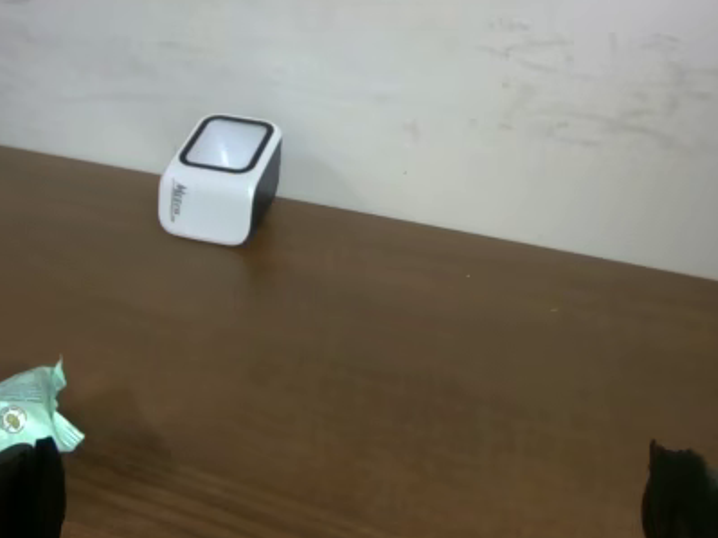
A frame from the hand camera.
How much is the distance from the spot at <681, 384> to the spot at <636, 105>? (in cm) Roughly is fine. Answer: Roughly 26cm.
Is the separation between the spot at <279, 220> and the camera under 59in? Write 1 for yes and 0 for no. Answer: 1
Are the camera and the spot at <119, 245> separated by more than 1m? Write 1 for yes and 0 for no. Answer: 0
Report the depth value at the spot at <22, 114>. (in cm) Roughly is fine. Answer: Roughly 69cm.
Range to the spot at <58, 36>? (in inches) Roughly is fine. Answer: Roughly 25in.
